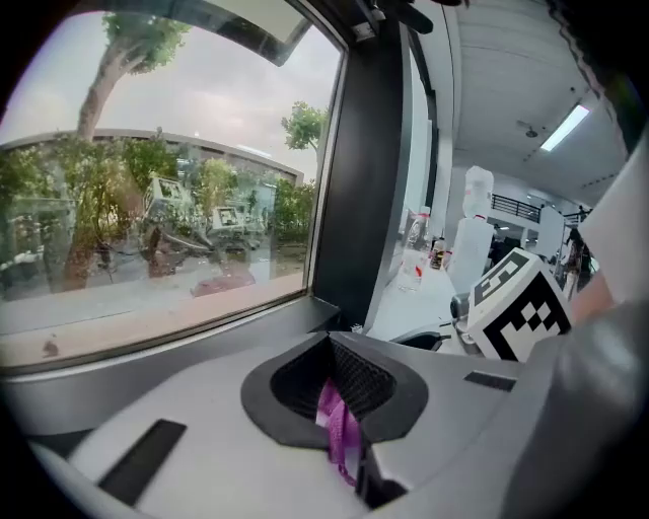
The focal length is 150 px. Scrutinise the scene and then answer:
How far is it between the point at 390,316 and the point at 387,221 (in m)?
0.254

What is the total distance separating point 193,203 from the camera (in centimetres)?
13.1

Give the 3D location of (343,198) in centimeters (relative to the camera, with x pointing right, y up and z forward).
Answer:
(2.8, 9.6, 23.6)

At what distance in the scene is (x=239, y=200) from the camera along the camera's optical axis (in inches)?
6.77

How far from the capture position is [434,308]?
0.408 meters

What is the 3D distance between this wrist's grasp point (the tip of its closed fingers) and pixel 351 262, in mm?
141

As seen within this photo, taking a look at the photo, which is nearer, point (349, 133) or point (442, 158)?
point (349, 133)

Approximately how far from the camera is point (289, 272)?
0.864 ft

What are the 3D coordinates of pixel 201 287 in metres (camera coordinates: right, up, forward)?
(-0.153, -0.036, 0.156)

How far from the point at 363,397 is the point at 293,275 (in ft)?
0.738

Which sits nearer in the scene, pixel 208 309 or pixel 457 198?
pixel 208 309

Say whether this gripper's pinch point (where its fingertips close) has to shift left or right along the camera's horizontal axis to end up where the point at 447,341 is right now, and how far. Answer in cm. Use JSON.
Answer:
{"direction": "right", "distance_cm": 11.0}

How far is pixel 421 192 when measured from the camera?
1.386 m

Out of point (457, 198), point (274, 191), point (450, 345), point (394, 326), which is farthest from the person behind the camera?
point (457, 198)

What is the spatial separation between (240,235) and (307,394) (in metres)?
0.186

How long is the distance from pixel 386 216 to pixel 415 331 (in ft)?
0.505

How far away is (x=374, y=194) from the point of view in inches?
8.07

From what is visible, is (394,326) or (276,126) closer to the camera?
(276,126)

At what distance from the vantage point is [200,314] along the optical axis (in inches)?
6.16

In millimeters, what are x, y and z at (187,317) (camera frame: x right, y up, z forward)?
(-170, -74, 143)

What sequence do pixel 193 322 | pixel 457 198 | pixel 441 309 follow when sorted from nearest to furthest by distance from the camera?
pixel 193 322
pixel 441 309
pixel 457 198

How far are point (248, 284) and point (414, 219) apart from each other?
0.549 m

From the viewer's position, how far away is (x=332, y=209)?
0.251 m

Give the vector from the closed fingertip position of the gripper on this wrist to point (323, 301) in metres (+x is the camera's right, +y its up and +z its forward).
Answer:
(-0.011, -0.028, 0.169)

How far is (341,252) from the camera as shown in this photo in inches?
9.81

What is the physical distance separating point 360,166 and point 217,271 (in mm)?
250

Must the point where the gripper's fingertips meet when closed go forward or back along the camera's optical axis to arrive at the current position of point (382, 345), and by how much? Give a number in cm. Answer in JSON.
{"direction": "back", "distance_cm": 2.7}
